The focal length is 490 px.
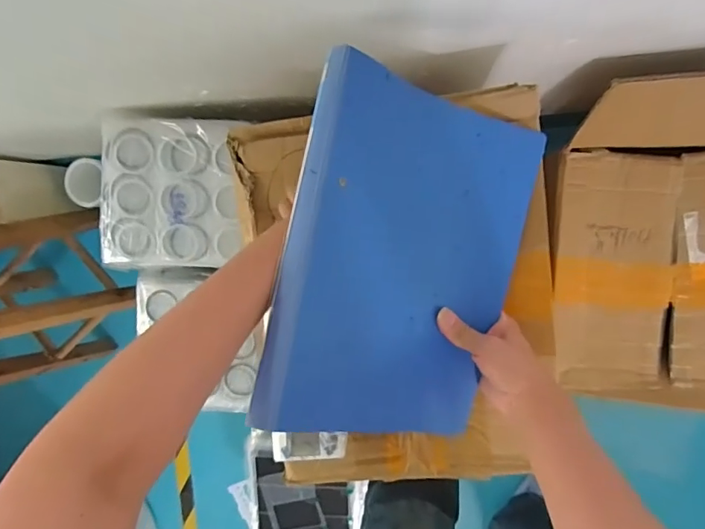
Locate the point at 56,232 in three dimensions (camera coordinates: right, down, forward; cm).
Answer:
(-59.2, -6.5, 98.6)

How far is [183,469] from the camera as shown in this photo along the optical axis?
1.248 metres

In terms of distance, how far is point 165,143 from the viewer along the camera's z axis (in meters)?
0.636

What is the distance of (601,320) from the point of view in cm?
79.0

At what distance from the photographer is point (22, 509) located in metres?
0.263

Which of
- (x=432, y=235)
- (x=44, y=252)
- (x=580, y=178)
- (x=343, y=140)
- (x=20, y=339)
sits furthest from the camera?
(x=44, y=252)

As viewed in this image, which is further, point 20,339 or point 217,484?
point 217,484

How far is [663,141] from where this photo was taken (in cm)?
73.6

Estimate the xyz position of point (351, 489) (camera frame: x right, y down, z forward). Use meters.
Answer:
(-0.002, 0.425, 0.932)

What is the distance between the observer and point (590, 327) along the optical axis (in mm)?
792

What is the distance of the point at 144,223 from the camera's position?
2.139ft

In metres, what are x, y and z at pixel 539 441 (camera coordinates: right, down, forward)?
(0.157, 0.148, 0.413)

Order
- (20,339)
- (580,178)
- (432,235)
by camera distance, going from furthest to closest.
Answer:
1. (20,339)
2. (580,178)
3. (432,235)

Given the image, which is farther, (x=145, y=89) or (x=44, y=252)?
(x=44, y=252)

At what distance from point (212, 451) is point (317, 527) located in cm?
39.3

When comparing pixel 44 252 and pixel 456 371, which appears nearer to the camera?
pixel 456 371

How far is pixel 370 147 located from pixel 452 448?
1.141ft

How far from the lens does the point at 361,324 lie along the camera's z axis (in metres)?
0.448

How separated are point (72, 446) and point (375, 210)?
28.4cm

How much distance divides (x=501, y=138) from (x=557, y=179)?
0.318 m

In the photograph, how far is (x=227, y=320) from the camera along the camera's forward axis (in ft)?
1.158

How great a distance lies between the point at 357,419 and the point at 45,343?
33.75 inches

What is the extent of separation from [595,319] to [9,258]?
1121mm
